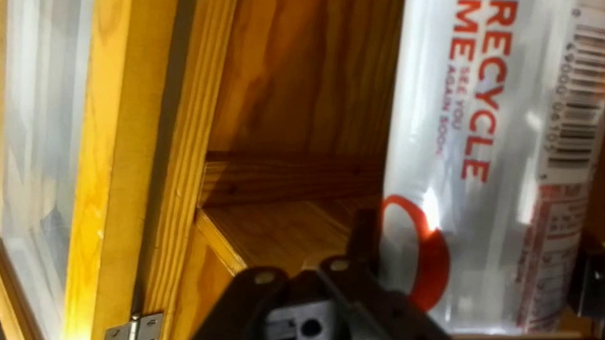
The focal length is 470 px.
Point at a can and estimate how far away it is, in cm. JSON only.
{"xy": [516, 27], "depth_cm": 10.7}
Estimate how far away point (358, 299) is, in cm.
10.4
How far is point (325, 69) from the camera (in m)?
0.410
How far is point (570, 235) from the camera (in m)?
0.125
